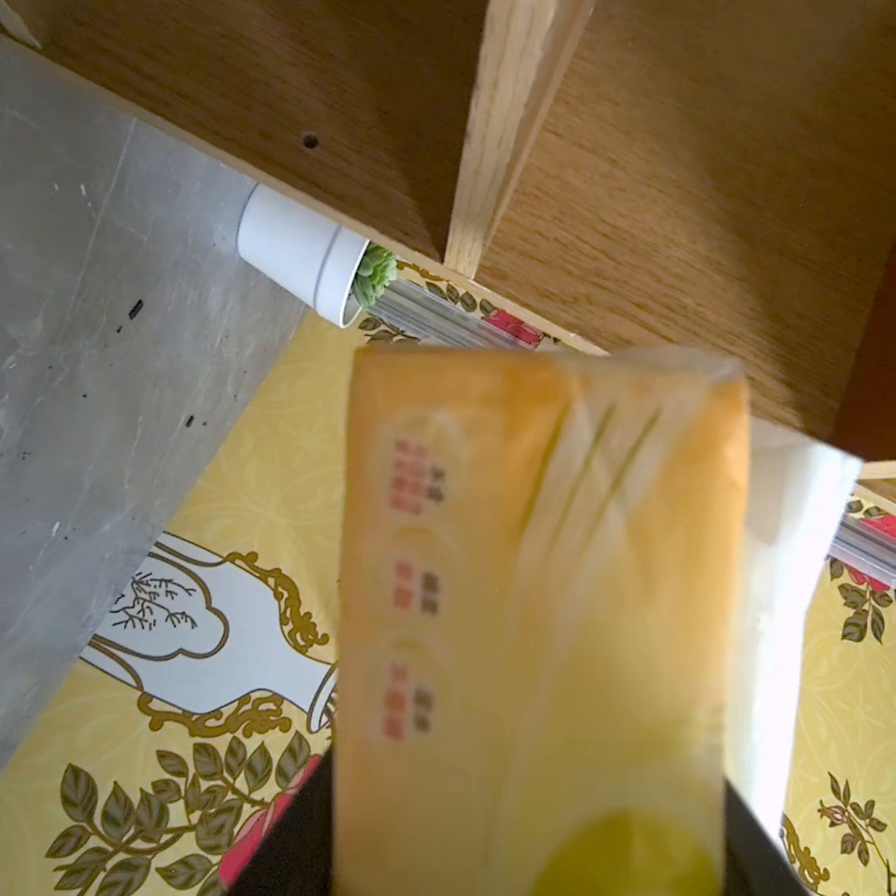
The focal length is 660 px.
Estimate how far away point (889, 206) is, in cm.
25.3
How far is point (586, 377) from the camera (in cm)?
7.1
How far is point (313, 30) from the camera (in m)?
0.23
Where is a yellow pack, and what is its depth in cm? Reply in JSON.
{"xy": [544, 482], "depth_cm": 7.0}
